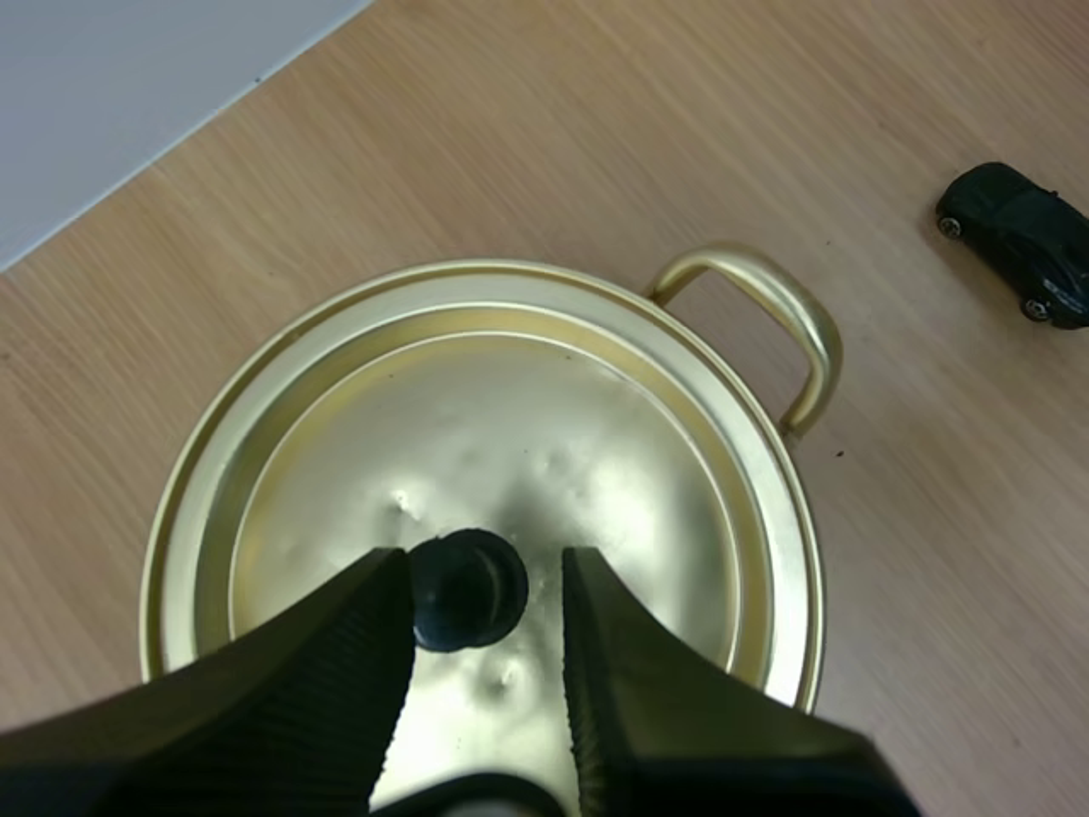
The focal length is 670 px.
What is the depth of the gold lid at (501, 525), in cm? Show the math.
Actual size: about 16.8 cm
Endpoints: (152, 529), (813, 523)
Size in pixels = sqrt((813 - 152)^2 + (529 - 523)^2) = 661 px
Depth = focal length * actual size / size in pixels = 670 * 16.8 / 661 = 17.0 cm
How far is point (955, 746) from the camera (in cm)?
21.5
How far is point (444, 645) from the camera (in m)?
0.14
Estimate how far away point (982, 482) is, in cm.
23.0
